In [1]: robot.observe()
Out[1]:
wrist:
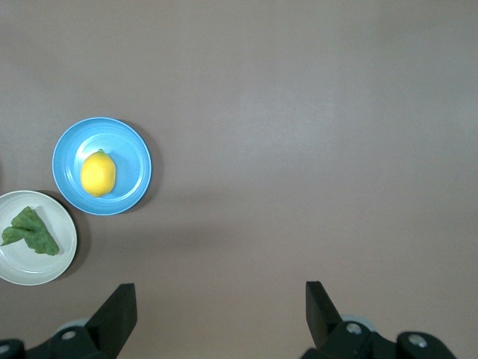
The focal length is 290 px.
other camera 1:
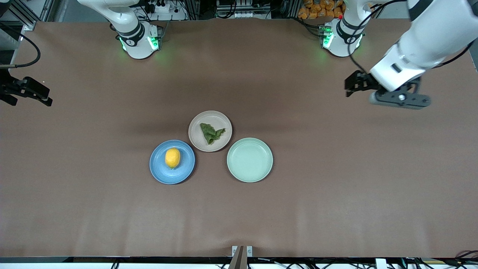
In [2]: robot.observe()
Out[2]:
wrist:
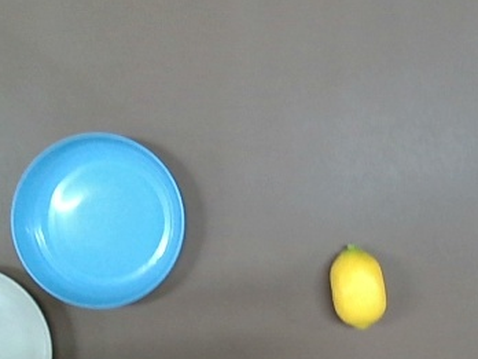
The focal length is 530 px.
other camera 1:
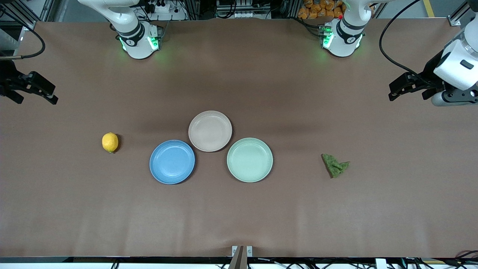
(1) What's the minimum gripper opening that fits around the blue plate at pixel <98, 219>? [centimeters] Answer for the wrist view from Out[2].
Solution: 19.7
